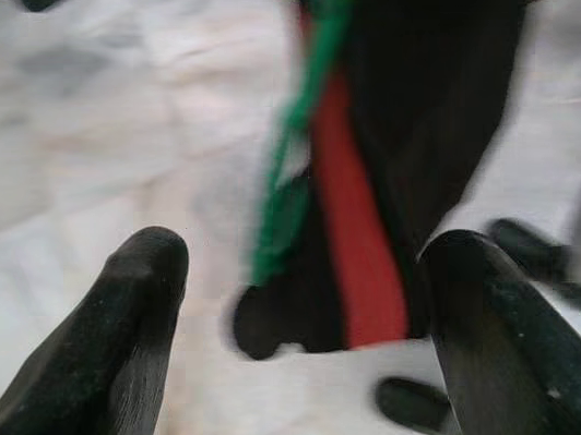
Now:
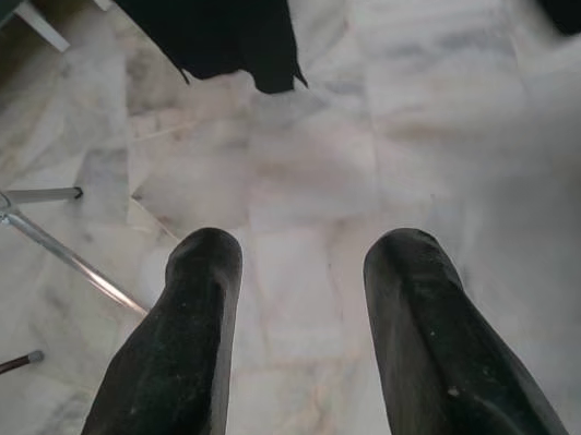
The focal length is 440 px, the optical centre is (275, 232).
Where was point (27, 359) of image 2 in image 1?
out of view
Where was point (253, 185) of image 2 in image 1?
[46, 164]
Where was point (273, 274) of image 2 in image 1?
[92, 253]
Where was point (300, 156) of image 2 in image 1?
[91, 122]
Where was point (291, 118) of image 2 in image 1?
[70, 82]
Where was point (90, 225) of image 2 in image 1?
out of view
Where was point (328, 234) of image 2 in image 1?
[139, 199]
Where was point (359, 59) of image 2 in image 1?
[130, 6]
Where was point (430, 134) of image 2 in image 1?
[218, 76]
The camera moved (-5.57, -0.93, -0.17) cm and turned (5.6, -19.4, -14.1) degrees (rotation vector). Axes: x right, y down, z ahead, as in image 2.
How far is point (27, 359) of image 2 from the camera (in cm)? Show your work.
Same point in image 1: out of view, so can't triangulate
Estimated depth ≈ 89.7 cm
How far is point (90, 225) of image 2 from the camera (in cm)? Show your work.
Same point in image 1: out of view, so can't triangulate
Estimated depth ≈ 102.3 cm
